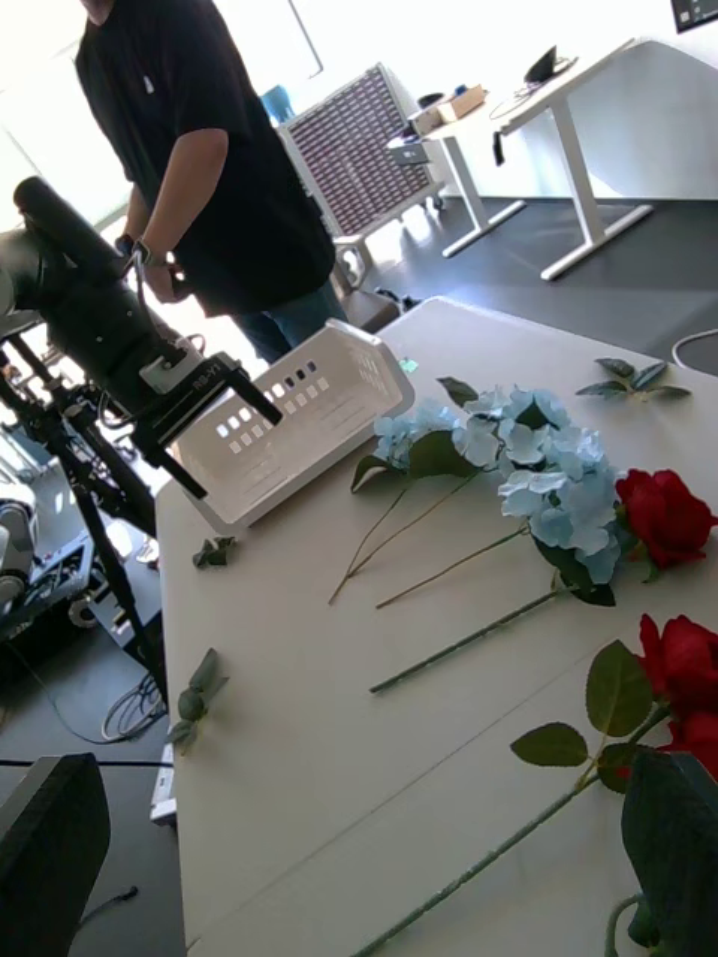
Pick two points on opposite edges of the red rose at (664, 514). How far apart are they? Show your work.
Actual size ≈ 5.3 cm
Opposite edges: (636, 533), (692, 496)
Size in the image = √((692 - 636)² + (533 - 496)²) = 67 px
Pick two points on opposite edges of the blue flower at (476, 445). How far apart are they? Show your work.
Actual size ≈ 5.1 cm
Opposite edges: (476, 417), (476, 465)
Size in the image = 465 - 417 = 48 px
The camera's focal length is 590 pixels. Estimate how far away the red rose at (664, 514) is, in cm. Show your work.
Depth = focal length × actual size / size in the image = 590 × 5.3 / 67 = 46.7 cm
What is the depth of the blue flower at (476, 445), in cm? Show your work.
Depth = focal length × actual size / size in the image = 590 × 5.1 / 48 = 62.7 cm
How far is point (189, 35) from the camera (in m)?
1.108
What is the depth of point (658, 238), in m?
2.512
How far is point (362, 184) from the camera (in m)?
4.440
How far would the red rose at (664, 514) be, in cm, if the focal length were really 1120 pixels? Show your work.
Depth = focal length × actual size / size in the image = 1120 × 5.3 / 67 = 88.6 cm
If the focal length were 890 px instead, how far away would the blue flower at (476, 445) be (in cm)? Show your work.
Depth = focal length × actual size / size in the image = 890 × 5.1 / 48 = 94.6 cm
